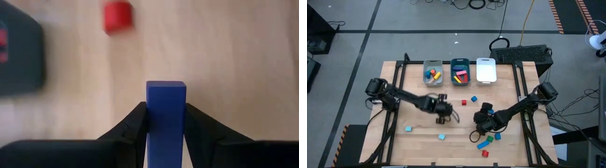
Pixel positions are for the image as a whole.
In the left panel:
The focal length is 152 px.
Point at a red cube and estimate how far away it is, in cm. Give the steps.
Location: (117, 17)
Opposite edges: (104, 18), (133, 16)
Span in pixels = √((133 - 104)² + (18 - 16)²) = 29 px
Real span ≈ 3.4 cm
Depth = focal length · real span / span in pixels = 152 · 3.4 / 29 = 17.8 cm
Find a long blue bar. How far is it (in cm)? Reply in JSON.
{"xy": [165, 121], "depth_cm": 9.3}
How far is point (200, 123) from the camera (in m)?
0.07
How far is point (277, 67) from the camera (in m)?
0.13
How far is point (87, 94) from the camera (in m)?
0.20
